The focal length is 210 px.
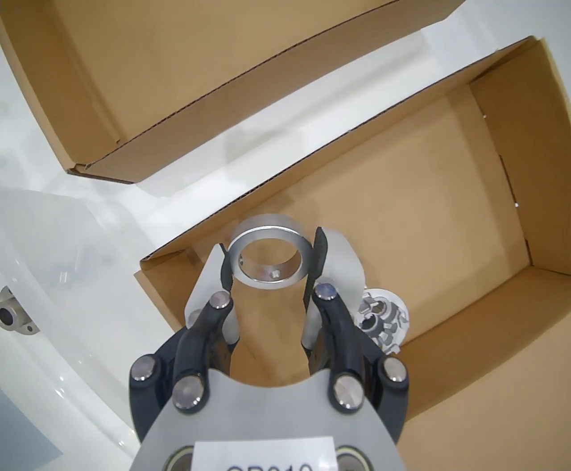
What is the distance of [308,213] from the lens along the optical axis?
0.643ft

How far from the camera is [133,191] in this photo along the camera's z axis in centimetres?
18.8

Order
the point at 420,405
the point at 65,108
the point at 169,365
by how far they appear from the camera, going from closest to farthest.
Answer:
the point at 169,365 → the point at 65,108 → the point at 420,405

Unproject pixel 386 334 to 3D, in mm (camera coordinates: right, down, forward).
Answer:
(78, 74, 160)

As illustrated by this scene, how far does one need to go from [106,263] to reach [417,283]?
0.298 meters

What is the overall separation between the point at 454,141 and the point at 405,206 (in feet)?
0.252

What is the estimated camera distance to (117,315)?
0.204 meters

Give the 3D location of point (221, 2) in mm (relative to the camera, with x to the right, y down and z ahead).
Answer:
(-51, -197, 166)

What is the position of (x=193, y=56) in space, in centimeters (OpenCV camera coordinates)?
(-7.4, -14.9, 17.1)

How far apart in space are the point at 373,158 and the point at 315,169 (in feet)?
0.184

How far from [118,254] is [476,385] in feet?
1.064

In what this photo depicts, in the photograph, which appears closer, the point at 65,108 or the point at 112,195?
the point at 65,108

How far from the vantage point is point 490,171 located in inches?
7.73

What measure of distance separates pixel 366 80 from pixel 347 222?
12.8 cm

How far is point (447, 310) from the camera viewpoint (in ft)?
0.711

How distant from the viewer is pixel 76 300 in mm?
201

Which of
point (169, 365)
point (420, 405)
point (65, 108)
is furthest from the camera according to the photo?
point (420, 405)

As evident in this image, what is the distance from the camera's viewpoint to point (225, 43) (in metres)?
0.171

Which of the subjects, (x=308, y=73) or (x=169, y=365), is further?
(x=308, y=73)

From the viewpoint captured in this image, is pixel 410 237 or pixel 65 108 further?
pixel 410 237

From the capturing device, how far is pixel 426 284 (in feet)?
0.694

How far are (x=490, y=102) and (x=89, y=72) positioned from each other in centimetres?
35.3

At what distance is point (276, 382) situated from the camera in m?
0.218
